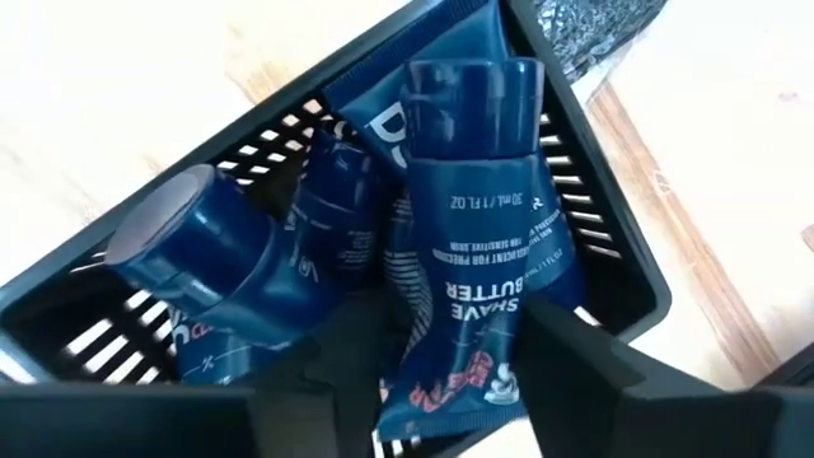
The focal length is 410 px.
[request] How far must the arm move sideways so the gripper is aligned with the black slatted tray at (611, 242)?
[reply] 1.9 inches right
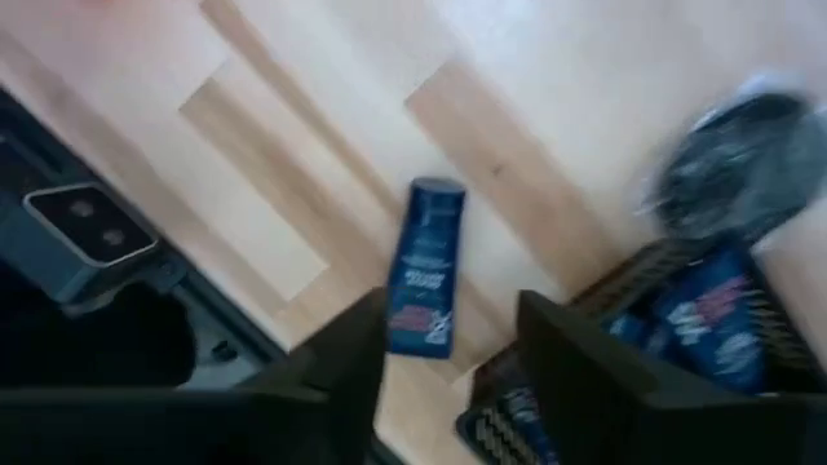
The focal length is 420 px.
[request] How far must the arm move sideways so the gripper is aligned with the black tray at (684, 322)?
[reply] 4.3 inches right
